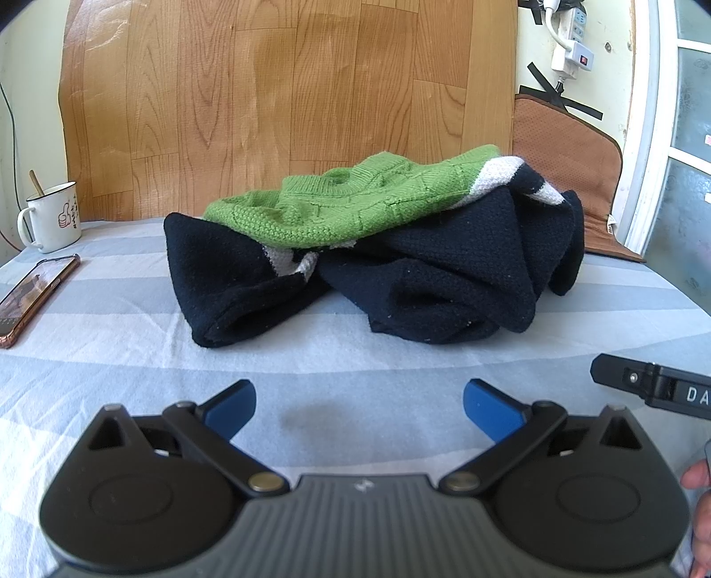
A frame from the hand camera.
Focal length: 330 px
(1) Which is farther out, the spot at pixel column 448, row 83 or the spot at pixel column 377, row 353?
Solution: the spot at pixel column 448, row 83
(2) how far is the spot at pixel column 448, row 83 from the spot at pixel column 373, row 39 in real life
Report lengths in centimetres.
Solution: approximately 11.4 cm
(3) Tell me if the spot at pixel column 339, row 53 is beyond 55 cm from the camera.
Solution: no
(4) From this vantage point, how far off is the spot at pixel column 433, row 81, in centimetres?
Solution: approximately 35.0 cm
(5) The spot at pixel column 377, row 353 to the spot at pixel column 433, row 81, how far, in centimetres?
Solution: approximately 36.2 cm
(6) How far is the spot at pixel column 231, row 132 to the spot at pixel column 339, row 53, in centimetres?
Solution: approximately 16.2 cm
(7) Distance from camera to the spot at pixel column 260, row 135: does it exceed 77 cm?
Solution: no
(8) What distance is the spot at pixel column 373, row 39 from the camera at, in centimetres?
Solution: approximately 30.7 cm
